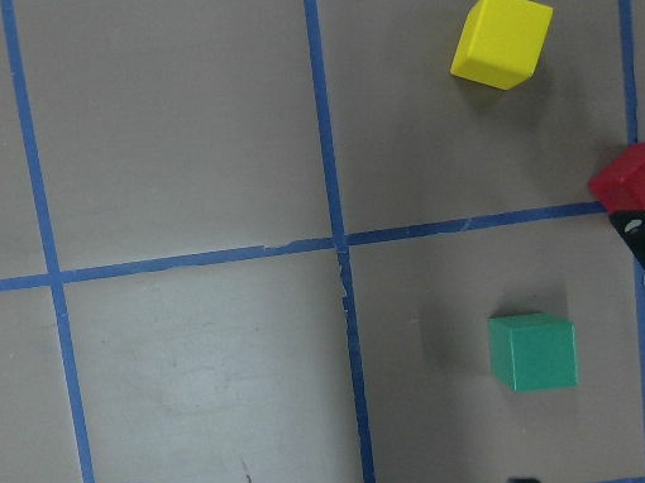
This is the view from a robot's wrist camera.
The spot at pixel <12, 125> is 0 centimeters above the work surface.
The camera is 49 centimeters above the work surface.
